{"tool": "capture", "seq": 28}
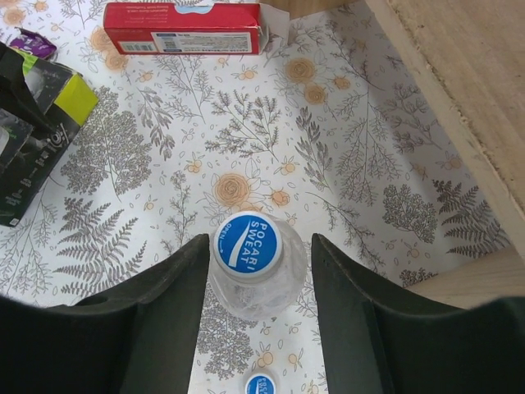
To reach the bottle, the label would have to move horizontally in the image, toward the right.
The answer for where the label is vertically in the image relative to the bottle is up.
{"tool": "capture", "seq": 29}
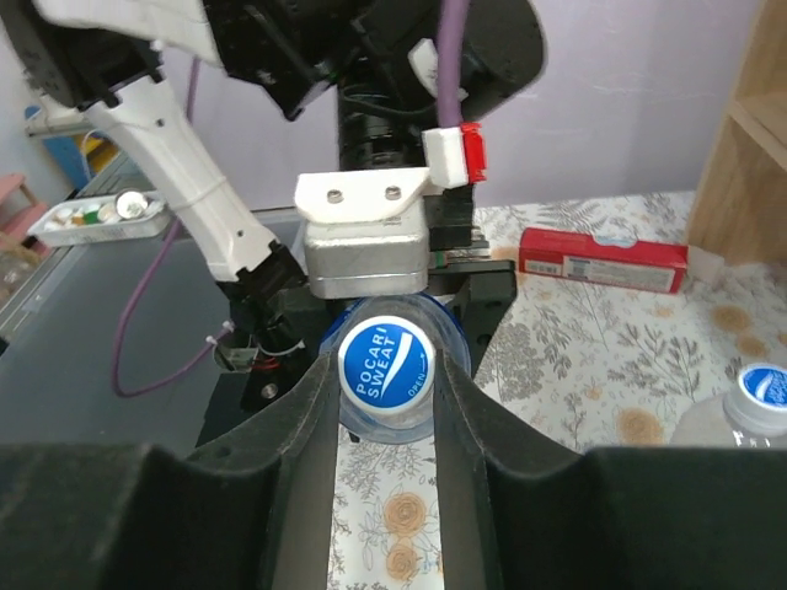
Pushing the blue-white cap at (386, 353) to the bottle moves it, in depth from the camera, farther
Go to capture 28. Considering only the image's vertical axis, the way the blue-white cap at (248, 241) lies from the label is down.
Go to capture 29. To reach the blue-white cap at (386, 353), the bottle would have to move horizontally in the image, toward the left.
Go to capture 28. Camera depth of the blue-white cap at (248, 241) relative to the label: closer.
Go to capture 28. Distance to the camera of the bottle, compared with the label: closer.
